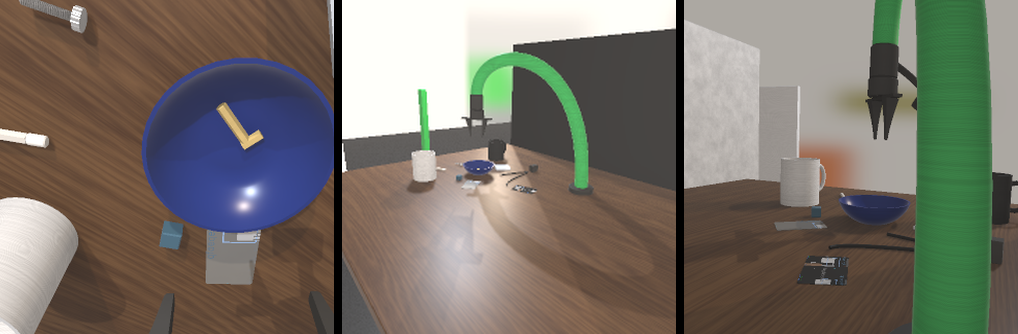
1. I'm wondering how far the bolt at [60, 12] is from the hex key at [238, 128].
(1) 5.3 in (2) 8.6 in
1
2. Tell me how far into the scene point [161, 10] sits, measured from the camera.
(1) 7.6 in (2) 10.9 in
1
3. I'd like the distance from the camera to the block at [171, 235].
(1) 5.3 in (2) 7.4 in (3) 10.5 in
3
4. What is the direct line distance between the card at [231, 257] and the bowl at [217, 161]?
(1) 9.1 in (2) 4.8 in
2
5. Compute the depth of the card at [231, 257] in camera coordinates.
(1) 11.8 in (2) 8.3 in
1
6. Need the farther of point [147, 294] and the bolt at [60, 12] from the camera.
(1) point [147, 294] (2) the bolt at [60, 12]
1
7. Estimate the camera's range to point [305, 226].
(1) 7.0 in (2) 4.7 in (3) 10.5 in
3
